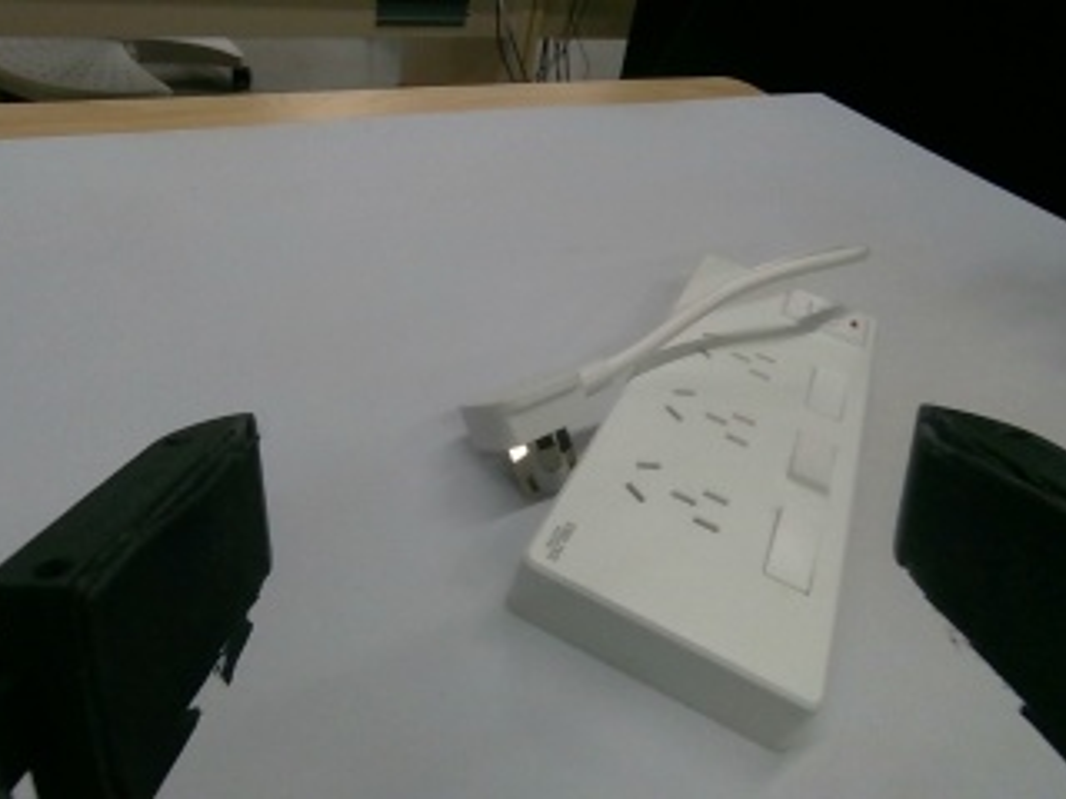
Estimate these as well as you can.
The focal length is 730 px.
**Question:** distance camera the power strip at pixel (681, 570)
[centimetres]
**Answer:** 20.5cm

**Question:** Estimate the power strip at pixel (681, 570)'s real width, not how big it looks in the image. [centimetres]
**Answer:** 8.3cm

